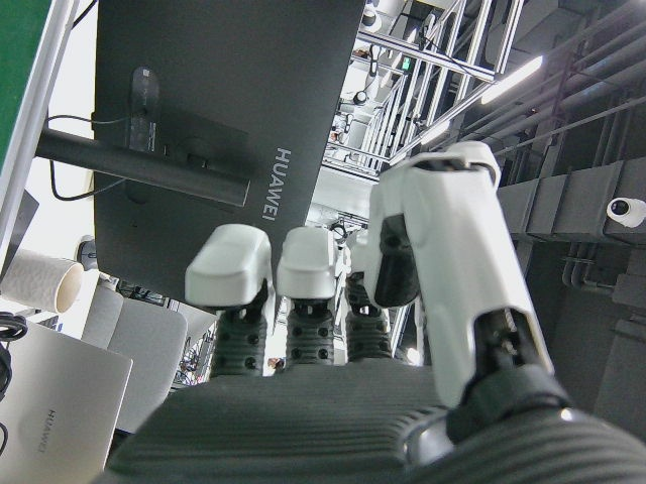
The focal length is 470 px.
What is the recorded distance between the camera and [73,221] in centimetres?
88.8

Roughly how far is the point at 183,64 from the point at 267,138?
0.137 m

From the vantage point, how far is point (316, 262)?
7.58 inches

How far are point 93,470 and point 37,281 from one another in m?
0.314

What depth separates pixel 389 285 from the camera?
0.172m

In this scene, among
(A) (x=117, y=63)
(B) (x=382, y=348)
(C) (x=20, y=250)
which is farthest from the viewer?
(C) (x=20, y=250)

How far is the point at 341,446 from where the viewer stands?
0.293 feet

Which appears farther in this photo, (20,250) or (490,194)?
(20,250)

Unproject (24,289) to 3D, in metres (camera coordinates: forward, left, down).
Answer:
(0.701, 0.450, 0.067)

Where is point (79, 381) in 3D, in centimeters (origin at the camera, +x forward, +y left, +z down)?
(74.9, 39.3, 21.9)

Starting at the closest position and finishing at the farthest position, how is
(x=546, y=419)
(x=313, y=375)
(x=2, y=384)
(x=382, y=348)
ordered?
(x=546, y=419) < (x=313, y=375) < (x=382, y=348) < (x=2, y=384)

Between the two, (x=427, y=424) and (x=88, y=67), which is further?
(x=88, y=67)

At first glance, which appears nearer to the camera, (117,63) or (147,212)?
(117,63)

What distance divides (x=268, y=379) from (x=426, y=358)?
0.045m

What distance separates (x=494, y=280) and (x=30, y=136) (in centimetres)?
21.5

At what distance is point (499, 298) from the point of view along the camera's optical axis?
9.9 centimetres

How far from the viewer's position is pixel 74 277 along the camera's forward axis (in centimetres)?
76.5

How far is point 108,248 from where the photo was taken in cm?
75.4

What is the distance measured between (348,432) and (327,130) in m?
0.527

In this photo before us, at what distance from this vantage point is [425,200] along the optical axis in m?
0.121

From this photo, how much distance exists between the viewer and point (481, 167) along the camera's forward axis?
0.129 metres

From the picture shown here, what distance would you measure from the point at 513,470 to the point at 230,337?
0.399 ft

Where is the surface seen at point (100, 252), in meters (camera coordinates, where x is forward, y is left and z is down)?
(0.764, 0.366, 0.012)
